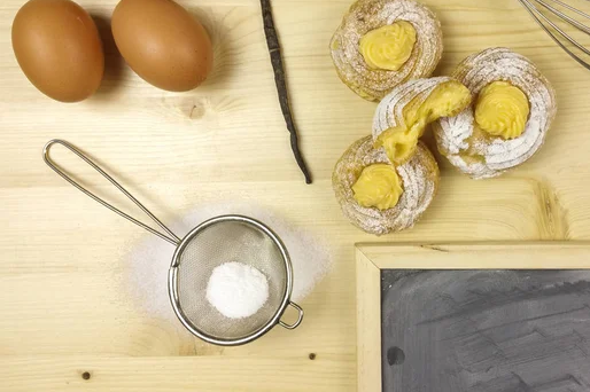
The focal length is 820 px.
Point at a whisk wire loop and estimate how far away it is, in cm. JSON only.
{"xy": [583, 21], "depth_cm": 44.1}
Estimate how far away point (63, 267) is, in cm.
44.7
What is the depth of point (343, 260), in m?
0.442
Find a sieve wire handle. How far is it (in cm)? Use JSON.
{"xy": [121, 188], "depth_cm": 43.9}
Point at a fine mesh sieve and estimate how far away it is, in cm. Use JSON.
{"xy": [207, 259], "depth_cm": 44.0}
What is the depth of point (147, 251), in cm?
44.8
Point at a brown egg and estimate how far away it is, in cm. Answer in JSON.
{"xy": [59, 48], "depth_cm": 39.9}
